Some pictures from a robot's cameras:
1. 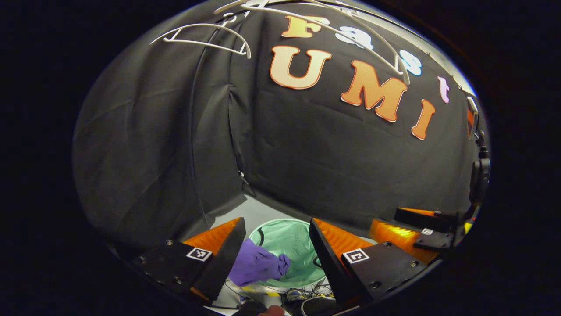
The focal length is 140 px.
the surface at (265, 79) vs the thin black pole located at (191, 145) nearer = The thin black pole located at (191, 145)
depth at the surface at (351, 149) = 721 mm
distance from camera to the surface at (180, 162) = 574 mm
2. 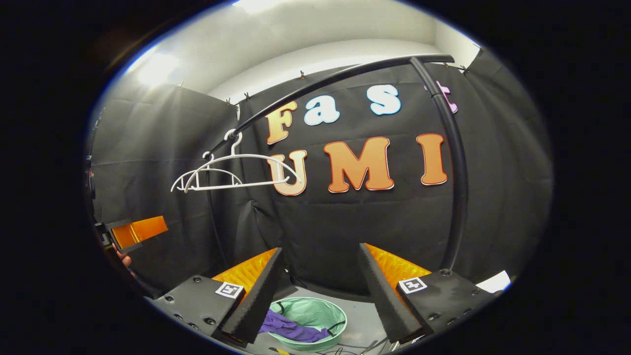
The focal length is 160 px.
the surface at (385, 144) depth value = 793 mm
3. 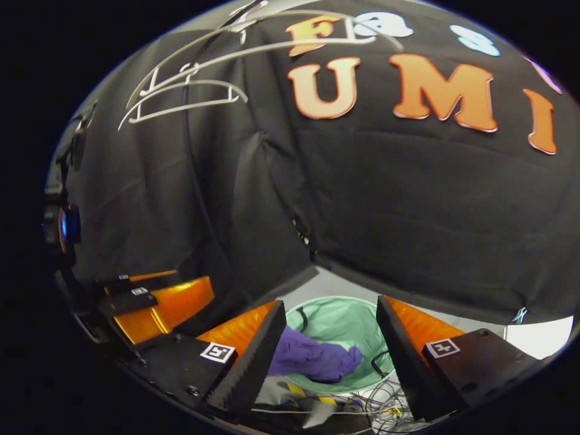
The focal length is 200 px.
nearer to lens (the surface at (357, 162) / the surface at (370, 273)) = The surface at (357, 162)
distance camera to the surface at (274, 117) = 919 mm
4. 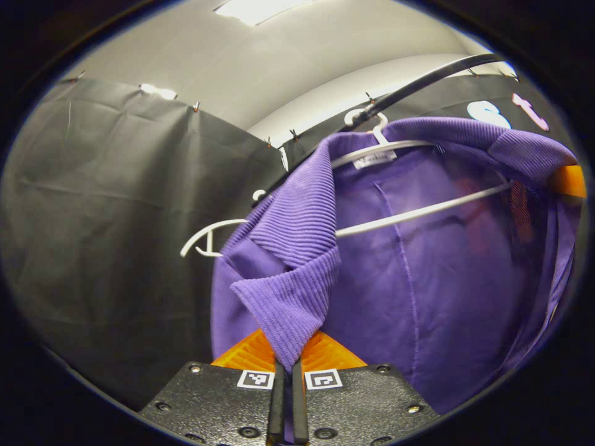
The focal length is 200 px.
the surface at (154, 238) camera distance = 488 mm
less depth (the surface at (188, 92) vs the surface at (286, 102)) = The surface at (188, 92)
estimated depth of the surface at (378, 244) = 199 mm
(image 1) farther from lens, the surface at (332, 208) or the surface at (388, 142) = The surface at (332, 208)
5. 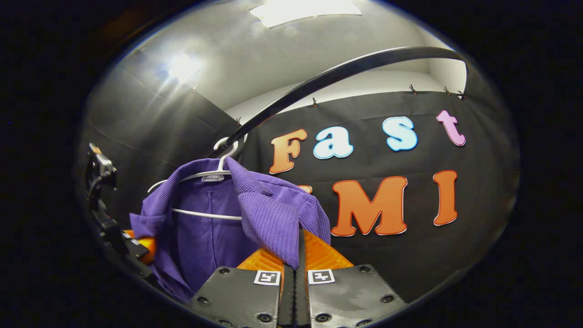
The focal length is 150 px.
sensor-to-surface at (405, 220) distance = 490 mm
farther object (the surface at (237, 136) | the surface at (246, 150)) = The surface at (246, 150)
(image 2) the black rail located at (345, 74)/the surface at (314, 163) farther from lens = The surface at (314, 163)
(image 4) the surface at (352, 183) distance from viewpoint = 227 mm
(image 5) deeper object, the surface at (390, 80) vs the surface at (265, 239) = The surface at (390, 80)
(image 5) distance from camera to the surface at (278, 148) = 1127 mm
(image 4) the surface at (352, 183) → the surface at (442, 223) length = 119 mm
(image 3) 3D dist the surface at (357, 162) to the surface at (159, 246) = 1040 mm
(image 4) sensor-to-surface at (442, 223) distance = 175 mm
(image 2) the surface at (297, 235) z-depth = 1115 mm
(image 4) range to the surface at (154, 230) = 496 mm
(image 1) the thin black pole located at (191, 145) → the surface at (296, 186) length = 766 mm
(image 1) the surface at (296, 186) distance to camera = 962 mm
